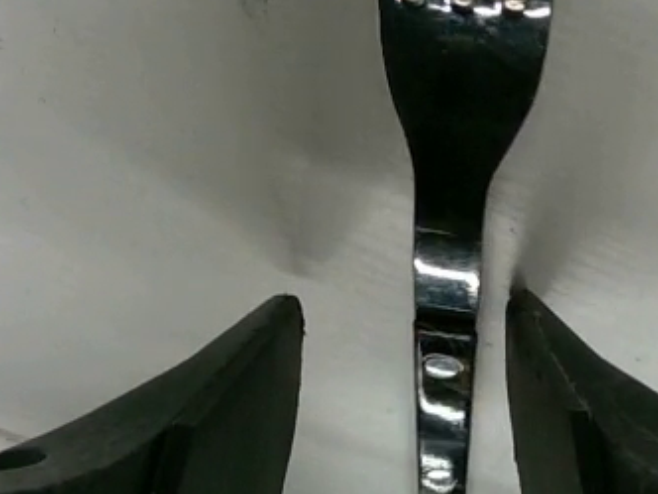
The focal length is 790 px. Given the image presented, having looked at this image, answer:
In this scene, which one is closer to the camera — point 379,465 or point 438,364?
point 438,364

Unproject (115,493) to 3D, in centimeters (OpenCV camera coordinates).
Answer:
(-1.7, 2.0, 6.8)

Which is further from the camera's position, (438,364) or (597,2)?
(438,364)

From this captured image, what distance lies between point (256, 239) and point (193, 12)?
47mm

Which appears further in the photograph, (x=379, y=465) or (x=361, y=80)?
(x=379, y=465)

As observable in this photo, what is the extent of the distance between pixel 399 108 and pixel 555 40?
27mm

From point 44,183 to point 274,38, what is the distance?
62mm

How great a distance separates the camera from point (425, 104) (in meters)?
0.12

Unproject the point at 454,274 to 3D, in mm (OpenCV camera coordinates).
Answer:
(23, 5, 144)

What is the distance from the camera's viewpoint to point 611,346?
5.77 inches

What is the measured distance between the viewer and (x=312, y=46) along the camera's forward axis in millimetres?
117

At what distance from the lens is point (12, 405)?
8.92 inches

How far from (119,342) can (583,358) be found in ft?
0.39

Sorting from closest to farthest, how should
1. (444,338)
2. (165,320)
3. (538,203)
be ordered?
(538,203) < (444,338) < (165,320)

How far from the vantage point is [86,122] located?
0.14m

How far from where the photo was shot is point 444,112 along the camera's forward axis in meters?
0.12

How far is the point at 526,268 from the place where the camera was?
0.14 m

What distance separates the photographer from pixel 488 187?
0.416 ft

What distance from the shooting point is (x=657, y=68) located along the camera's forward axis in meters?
0.10

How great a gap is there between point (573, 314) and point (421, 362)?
0.04 meters

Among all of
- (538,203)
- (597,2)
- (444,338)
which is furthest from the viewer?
(444,338)

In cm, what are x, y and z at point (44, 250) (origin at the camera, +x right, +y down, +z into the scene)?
(-5.9, 0.1, 17.2)
